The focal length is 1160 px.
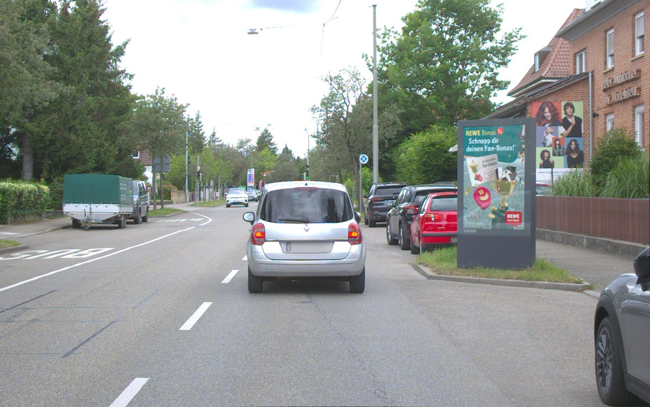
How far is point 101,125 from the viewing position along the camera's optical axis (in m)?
61.5

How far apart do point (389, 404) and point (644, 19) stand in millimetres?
33825

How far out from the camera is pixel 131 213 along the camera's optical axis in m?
45.5

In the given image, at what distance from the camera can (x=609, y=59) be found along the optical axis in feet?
144

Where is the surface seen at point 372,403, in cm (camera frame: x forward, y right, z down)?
(815, 35, 142)

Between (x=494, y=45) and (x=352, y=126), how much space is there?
12235 mm

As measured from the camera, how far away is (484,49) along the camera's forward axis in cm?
6446

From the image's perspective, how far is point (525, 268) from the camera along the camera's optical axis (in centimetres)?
1902

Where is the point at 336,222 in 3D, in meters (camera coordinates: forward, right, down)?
(15.49, 0.18, 0.31)

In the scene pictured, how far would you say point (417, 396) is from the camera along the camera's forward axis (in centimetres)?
834

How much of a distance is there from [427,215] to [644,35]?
16.8m

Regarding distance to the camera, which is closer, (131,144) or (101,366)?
(101,366)

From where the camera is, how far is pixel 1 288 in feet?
56.5

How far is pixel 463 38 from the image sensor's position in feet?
218

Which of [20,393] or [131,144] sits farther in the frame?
[131,144]

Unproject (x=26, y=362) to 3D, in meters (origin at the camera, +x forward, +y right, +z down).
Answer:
(9.90, -2.53, 1.38)

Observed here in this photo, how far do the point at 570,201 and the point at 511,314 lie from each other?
15.4 meters

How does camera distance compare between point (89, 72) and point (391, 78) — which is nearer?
point (89, 72)

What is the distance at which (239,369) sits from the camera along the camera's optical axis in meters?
9.46

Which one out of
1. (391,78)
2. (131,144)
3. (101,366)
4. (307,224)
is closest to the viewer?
(101,366)

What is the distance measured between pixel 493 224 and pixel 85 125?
44947 mm

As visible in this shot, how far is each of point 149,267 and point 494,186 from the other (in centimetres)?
658

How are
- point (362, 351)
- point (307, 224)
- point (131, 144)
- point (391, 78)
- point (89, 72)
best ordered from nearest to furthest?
point (362, 351)
point (307, 224)
point (89, 72)
point (391, 78)
point (131, 144)
